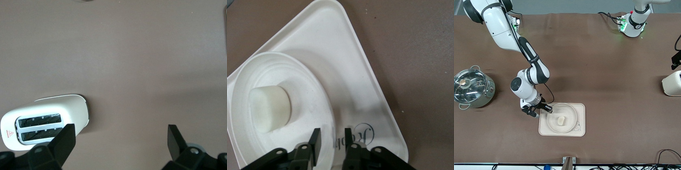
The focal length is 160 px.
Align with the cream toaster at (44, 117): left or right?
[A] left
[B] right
A
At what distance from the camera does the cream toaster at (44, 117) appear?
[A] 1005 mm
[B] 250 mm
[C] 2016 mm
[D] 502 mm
D
